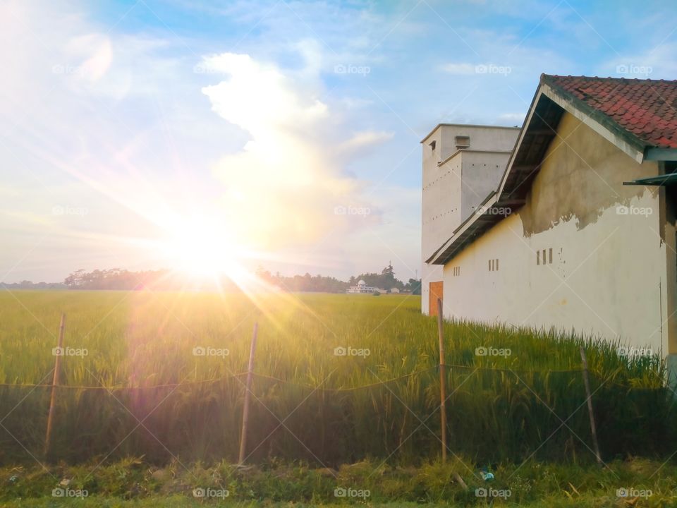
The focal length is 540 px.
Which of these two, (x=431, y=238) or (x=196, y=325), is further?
(x=431, y=238)

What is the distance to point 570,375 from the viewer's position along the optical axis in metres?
7.35

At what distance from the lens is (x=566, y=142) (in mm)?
10742

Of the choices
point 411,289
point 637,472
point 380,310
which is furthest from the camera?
point 411,289

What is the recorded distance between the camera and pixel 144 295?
33.8 metres

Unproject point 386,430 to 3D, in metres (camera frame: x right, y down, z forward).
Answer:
(0.61, 2.23, 6.80)

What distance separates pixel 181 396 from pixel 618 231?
7.30 meters

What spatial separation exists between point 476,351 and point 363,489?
456 centimetres

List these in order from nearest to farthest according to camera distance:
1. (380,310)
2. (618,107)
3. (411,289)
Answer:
(618,107) → (380,310) → (411,289)

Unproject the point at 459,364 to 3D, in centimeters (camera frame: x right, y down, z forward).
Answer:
(204, 186, 908)

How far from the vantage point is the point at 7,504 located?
5.53 metres

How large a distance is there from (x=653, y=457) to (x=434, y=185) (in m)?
21.8

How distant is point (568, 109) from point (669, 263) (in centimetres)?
335

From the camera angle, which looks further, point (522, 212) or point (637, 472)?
point (522, 212)

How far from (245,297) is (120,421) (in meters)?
29.6

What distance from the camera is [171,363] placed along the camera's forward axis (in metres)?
8.36

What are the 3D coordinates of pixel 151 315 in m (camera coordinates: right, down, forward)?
(-5.83, 1.93, 16.88)

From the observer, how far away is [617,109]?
28.7 feet

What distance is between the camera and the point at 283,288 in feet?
143

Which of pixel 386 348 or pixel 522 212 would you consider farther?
pixel 522 212

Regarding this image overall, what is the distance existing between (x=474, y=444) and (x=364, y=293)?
6733 cm

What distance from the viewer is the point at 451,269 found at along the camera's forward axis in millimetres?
20609

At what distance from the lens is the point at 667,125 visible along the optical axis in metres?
8.06
